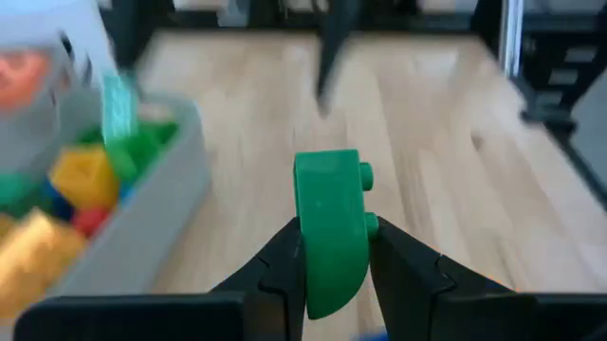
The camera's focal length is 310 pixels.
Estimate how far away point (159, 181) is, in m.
0.220
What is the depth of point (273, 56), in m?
0.480
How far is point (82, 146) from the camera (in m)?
0.295
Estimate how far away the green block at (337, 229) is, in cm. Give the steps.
Actual span: about 4.7 cm
Edges: (330, 150), (345, 304)
Span in pixels = sqrt((345 - 330)^2 + (304 - 150)^2) = 155 px
Depth = focal length * actual span / span in pixels = 310 * 4.7 / 155 = 9.4 cm
